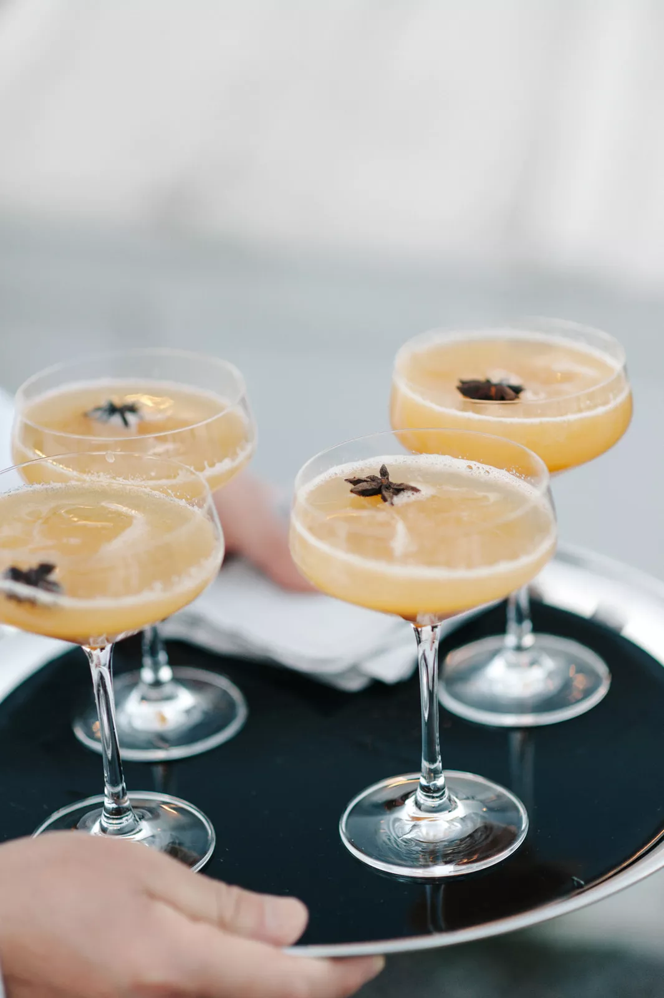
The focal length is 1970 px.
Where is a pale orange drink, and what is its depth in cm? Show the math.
Position in the image: (426, 581)
Edge pixels: (430, 433), (434, 876)
Size in the image = sqrt((434 - 430)^2 + (876 - 433)^2) = 443 px
Real size: about 16.7 cm
Depth = focal length * real size / size in the image = 1970 * 16.7 / 443 = 74.3 cm
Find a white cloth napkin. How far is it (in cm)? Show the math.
Position in the image: (296, 630)
Edge pixels: (184, 608), (414, 658)
Size in the image = sqrt((414 - 184)^2 + (658 - 608)^2) = 235 px
Real size: about 10.6 cm
Depth = focal length * real size / size in the image = 1970 * 10.6 / 235 = 88.9 cm
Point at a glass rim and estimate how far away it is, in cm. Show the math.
Position in the image: (437, 430)
Edge pixels: (309, 458), (540, 458)
Size in the image = 540 - 309 = 231 px
Real size: about 8.6 cm
Depth = focal length * real size / size in the image = 1970 * 8.6 / 231 = 73.3 cm
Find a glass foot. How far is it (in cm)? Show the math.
Position in the image: (433, 834)
Edge pixels: (339, 831), (527, 824)
Size in the image = sqrt((527 - 339)^2 + (831 - 824)^2) = 188 px
Real size: about 7.4 cm
Depth = focal length * real size / size in the image = 1970 * 7.4 / 188 = 77.5 cm
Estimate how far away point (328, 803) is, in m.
0.788
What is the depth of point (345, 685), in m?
0.861
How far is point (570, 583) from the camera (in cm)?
94.8
